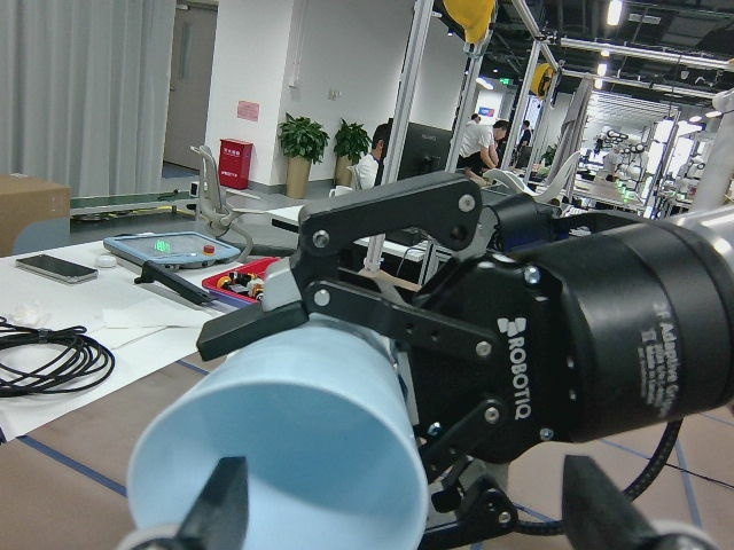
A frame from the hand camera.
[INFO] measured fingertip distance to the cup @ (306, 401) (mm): 38
